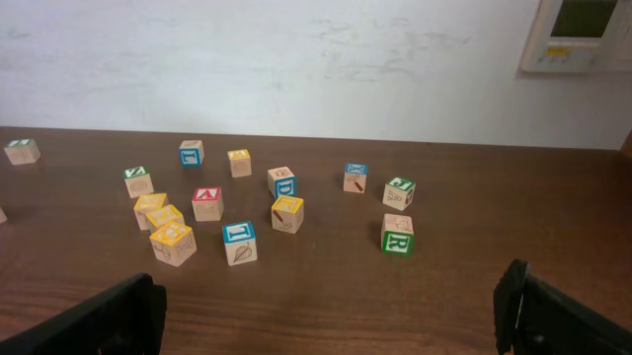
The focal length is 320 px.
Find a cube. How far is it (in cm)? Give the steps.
Location: (238, 232)
Endpoints: (236, 222), (244, 262)
Span in the image = √((244 - 236)² + (262 - 222)²) = 41 px
Actual span ≈ 4.2 cm
Distance from the camera = focal length · actual span / span in the image = 320 · 4.2 / 41 = 32.8 cm
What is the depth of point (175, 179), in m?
0.48
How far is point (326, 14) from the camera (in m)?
0.52
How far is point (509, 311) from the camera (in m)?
0.09
